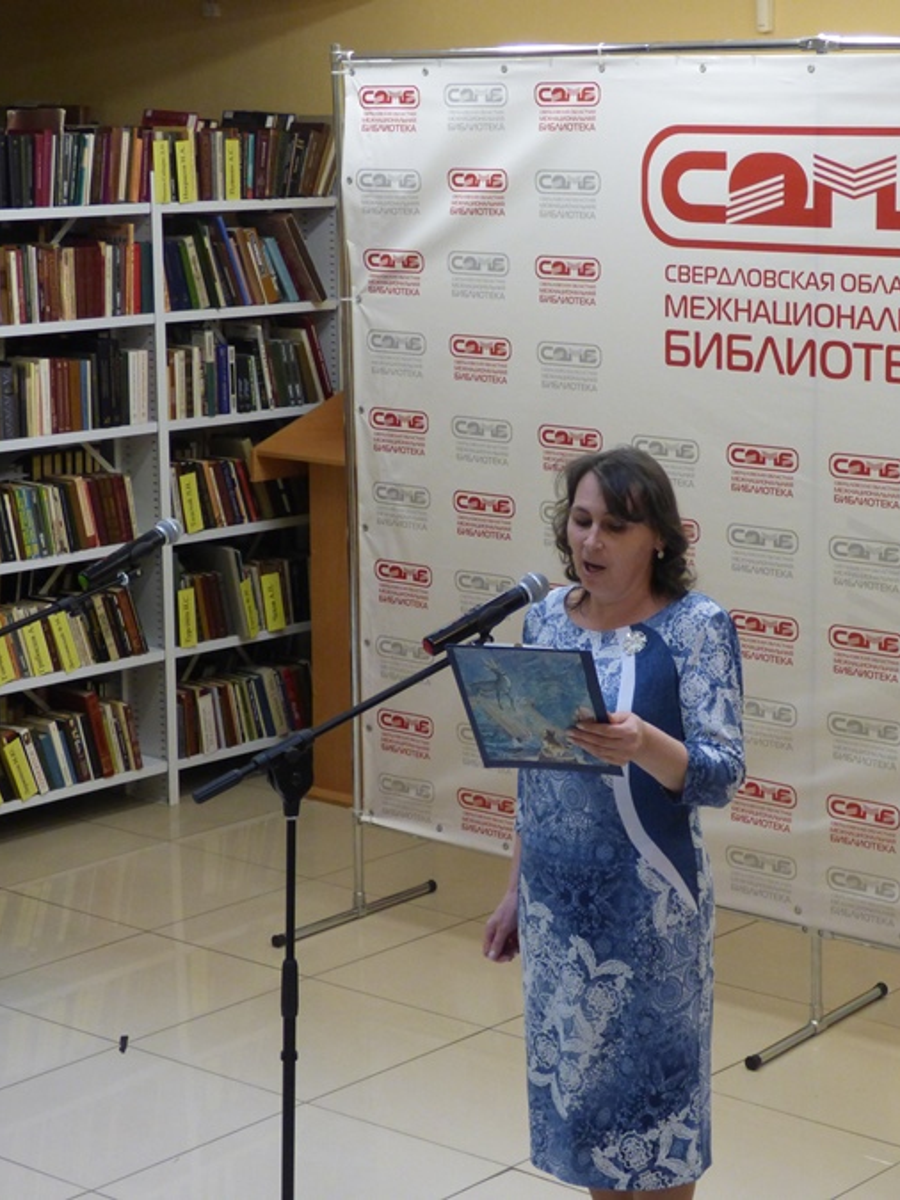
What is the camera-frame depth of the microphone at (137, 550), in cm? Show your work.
Opposite edges: (81, 588), (180, 524)
Real size across the line of sight ≈ 22.1 cm
Size in pixels = sqrt((180 - 81)^2 + (588 - 524)^2) = 118 px
Focal length ≈ 2680 px
Depth = focal length * real size / size in pixels = 2680 * 22.1 / 118 = 501.9 cm
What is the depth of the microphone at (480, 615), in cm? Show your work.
Opposite edges: (427, 653), (548, 580)
Real size across the line of sight ≈ 22.5 cm
Size in pixels = sqrt((548 - 427)^2 + (653 - 580)^2) = 141 px
Depth = focal length * real size / size in pixels = 2680 * 22.5 / 141 = 427.7 cm
